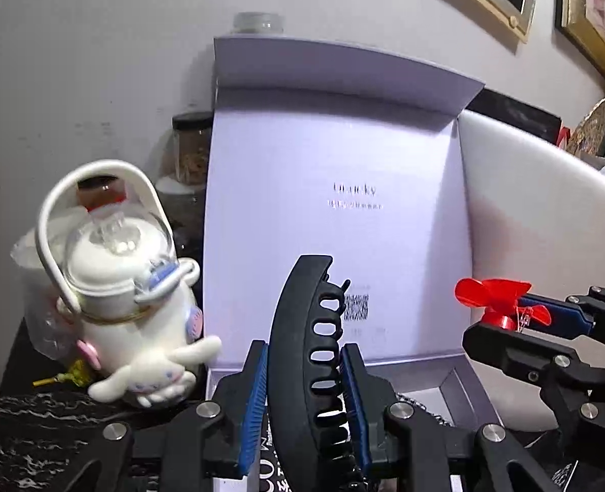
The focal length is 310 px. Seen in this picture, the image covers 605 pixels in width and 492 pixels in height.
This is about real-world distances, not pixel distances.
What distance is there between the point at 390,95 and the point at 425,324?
0.645 ft

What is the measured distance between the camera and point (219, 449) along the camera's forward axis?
0.06 meters

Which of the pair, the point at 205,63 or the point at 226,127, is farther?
the point at 205,63

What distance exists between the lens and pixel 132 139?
0.34m

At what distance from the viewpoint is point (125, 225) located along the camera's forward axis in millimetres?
169

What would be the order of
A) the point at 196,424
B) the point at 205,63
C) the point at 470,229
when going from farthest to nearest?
the point at 205,63 > the point at 470,229 > the point at 196,424

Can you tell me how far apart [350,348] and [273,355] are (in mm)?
29

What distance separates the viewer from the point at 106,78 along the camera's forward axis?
0.29 meters

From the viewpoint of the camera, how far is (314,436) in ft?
0.30

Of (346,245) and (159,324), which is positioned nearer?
(159,324)

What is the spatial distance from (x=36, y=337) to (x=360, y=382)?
0.881ft

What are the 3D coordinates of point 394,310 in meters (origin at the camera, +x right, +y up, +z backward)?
(0.072, -0.049, -0.231)

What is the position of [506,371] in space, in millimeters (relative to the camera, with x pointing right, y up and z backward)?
(84, -49, -99)

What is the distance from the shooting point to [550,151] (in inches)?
6.35

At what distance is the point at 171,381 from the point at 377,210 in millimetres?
194

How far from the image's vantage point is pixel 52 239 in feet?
0.60

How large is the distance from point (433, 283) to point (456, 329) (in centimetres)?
4.9

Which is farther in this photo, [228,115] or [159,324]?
[228,115]

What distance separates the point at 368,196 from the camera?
0.24 meters

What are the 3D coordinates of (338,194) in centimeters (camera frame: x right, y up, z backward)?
(2.7, 3.9, -23.3)

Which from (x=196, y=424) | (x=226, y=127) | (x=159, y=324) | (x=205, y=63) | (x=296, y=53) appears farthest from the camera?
(x=205, y=63)

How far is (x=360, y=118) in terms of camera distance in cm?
24.4

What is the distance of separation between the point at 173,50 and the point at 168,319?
1.040 feet
